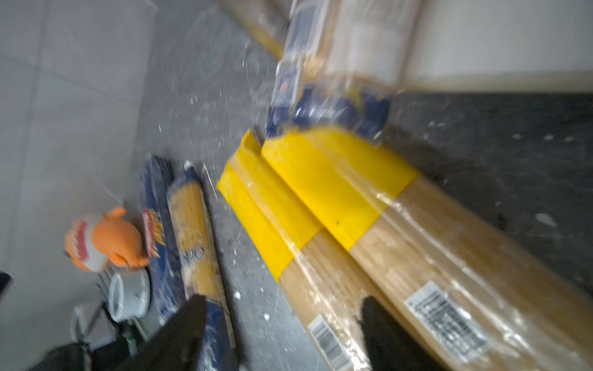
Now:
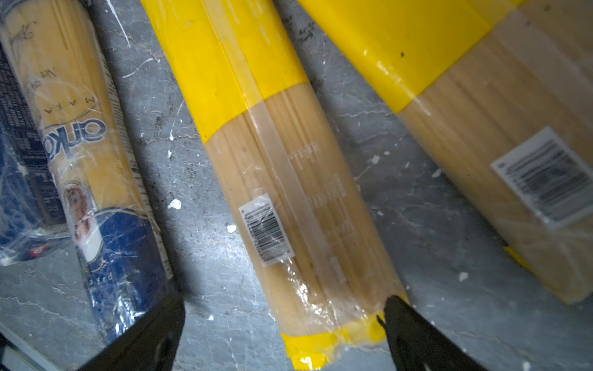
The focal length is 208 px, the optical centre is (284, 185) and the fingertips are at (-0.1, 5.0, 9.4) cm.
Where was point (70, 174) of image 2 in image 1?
[189, 278]
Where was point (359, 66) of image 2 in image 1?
[328, 226]
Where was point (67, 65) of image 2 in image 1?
[190, 219]
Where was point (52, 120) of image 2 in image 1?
[184, 248]
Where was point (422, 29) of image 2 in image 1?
[347, 209]
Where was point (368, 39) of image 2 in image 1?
[323, 212]
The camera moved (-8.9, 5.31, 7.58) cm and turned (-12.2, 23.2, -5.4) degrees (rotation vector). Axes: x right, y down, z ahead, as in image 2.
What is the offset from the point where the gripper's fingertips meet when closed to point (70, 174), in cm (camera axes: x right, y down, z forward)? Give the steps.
In image 1: (189, 278)
Lens distortion: small, but non-square pixels can throw off triangulation
Depth by eye ≈ 14.9 cm
Right of the camera = (x − centre x) × depth ÷ focal length = (70 − 284) × 14.9 ÷ 208 = -15.3 cm
Down from the camera = (y − centre y) × depth ÷ focal length = (174 − 185) × 14.9 ÷ 208 = -0.8 cm
From the fingertips = (right, down, depth) − fingertips = (-15.3, -0.8, 14.9) − (-0.1, 5.0, 9.4) = (-15.2, -5.8, 5.5) cm
Would closing now pinch that exact spot? no
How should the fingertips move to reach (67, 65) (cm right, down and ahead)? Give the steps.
In image 1: (190, 219)
Lens distortion: small, but non-square pixels can throw off triangulation
Depth by eye ≈ 15.1 cm
Right of the camera ≈ -15.8 cm
Down from the camera ≈ -8.2 cm
From the fingertips = (right, down, depth) − fingertips = (-15.8, -8.2, 15.1) − (-0.1, 5.0, 9.4) = (-15.7, -13.2, 5.7) cm
Would closing now pinch that exact spot? no
